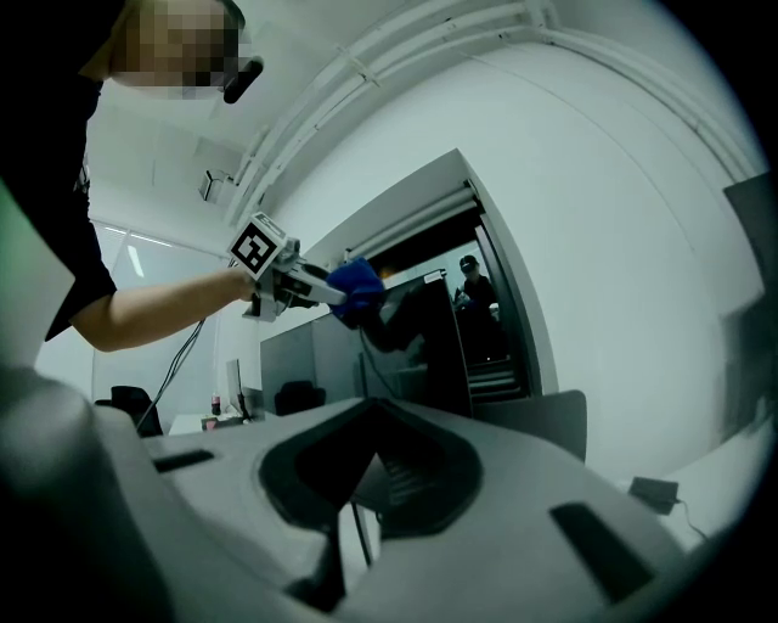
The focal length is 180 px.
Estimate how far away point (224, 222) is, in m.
1.601
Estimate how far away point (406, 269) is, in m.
0.901
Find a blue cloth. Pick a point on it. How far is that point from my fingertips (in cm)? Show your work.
Where the fingertips would meet: pixel (369, 397), depth ≈ 10.7 cm
Blue cloth: pixel (355, 278), depth ≈ 27.7 cm
Forward = object depth - fingertip depth = 27.7 - 10.7 = 17.0 cm
Right of the fingertips ≈ -3.2 cm
Down from the fingertips ≈ -10.2 cm
Straight-line distance = √(forward² + right² + down²) = √(17.0² + (-3.2)² + (-10.2)²) = 20.1 cm
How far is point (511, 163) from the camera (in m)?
0.383
